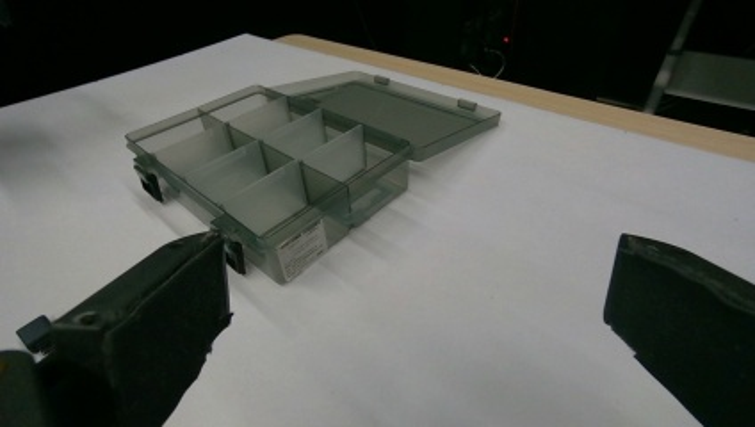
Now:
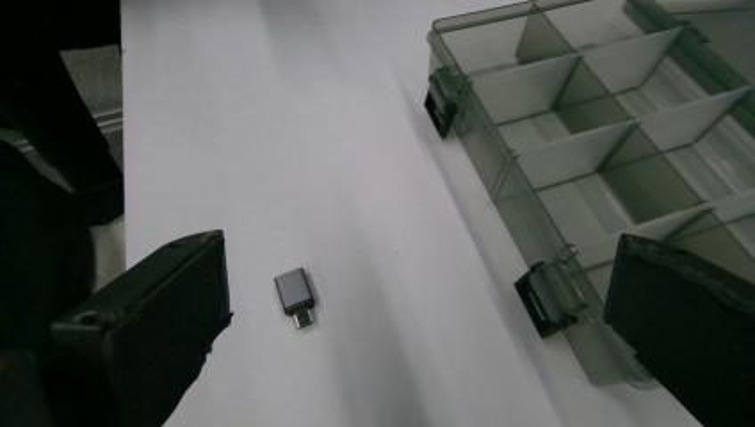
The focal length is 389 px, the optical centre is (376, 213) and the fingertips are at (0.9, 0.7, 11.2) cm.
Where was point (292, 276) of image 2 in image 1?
[34, 324]
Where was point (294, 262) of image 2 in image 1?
[36, 315]
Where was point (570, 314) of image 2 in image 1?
[236, 249]
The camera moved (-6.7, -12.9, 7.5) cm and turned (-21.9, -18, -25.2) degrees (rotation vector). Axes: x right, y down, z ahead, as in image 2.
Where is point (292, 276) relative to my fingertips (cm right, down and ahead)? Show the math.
Match in image 1: (34, 324)
Lens distortion: small
Without the rotation = (34, 324) rotated by (21.9, 18, 25.2) degrees = (218, 62)
Shift in y = 62 − 276 = -214 px
Pixels from centre = 62 − 213 = -151 px
Depth = (focal length × move down − pixels from centre × move ahead) ÷ shift = (389 × (-12.9) − (-151) × 7.5) ÷ (-214) = (-5018.1 − (-1132.5)) ÷ (-214) = -3885.6 ÷ (-214) = 18.2 cm
Right of the camera = (x − centre x) × depth ÷ focal length = (292 − 376) × 18.2 ÷ 389 = -3.9 cm
Down from the camera = (y − centre y) × depth ÷ focal length = (276 − 213) × 18.2 ÷ 389 = 2.9 cm
Offset = (right, down, depth) − fingertips = (-3.9, 2.9, 18.2) − (0.9, 0.7, 11.2) = (-4.8, 2.2, 7.0) cm
Between the fingers? no
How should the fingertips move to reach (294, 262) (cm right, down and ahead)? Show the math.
Match in image 1: (36, 315)
Lens distortion: small
Without the rotation = (36, 315) rotated by (21.9, 18, 25.2) degrees = (221, 55)
Shift in y = 55 − 262 = -207 px
Pixels from centre = 55 − 213 = -158 px
Depth = (focal length × move down − pixels from centre × move ahead) ÷ shift = (389 × (-12.9) − (-158) × 7.5) ÷ (-207) = (-5018.1 − (-1185)) ÷ (-207) = -3833.1 ÷ (-207) = 18.5 cm
Right of the camera = (x − centre x) × depth ÷ focal length = (294 − 376) × 18.5 ÷ 389 = -3.9 cm
Down from the camera = (y − centre y) × depth ÷ focal length = (262 − 213) × 18.5 ÷ 389 = 2.3 cm
Offset = (right, down, depth) − fingertips = (-3.9, 2.3, 18.5) − (0.9, 0.7, 11.2) = (-4.8, 1.6, 7.3) cm
Between the fingers? no
